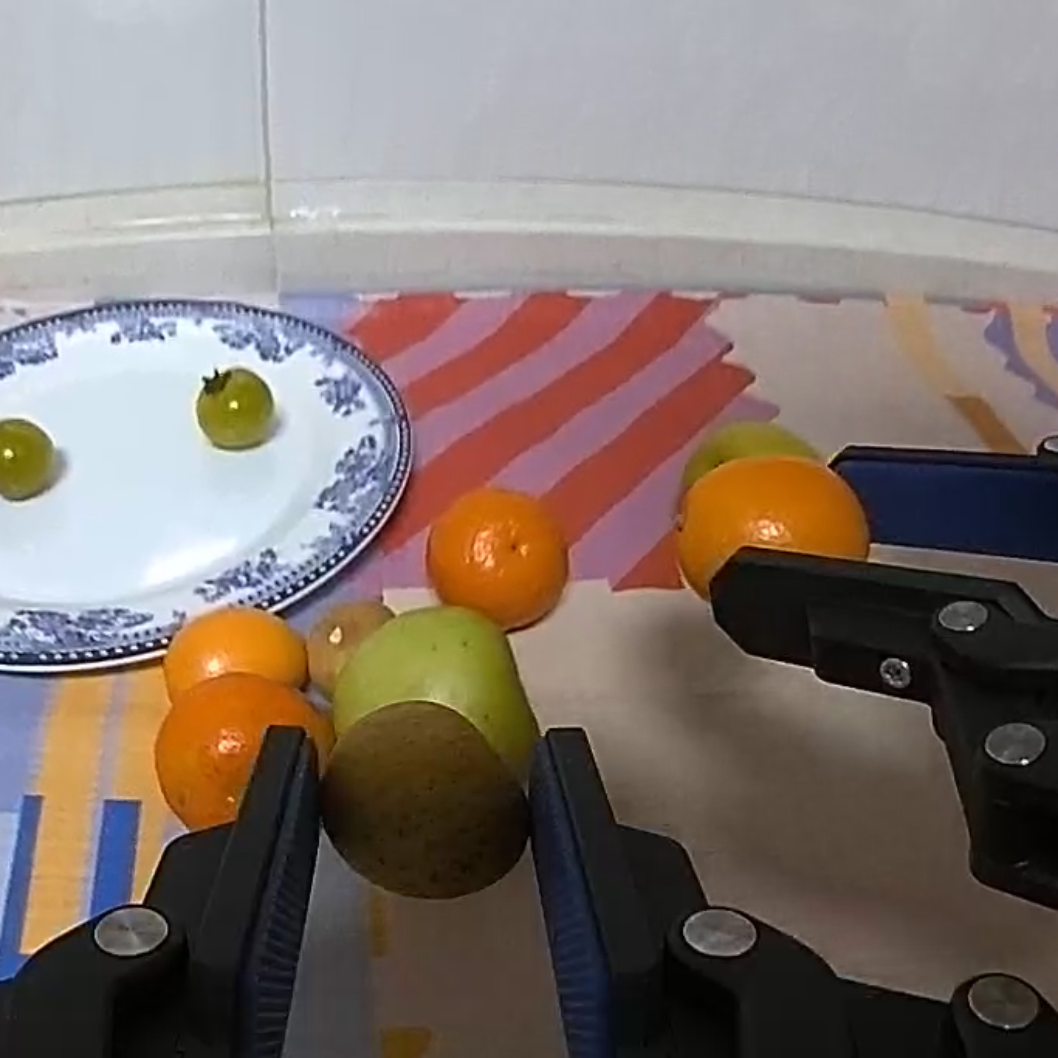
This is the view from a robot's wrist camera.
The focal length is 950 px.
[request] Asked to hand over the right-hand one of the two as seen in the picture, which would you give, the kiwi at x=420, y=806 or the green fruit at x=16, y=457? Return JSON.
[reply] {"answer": "the kiwi"}
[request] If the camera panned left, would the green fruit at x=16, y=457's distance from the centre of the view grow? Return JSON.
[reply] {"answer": "no"}
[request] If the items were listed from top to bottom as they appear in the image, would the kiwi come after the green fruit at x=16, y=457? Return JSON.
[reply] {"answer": "yes"}
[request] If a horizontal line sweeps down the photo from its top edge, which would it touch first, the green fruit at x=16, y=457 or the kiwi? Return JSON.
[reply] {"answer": "the green fruit"}
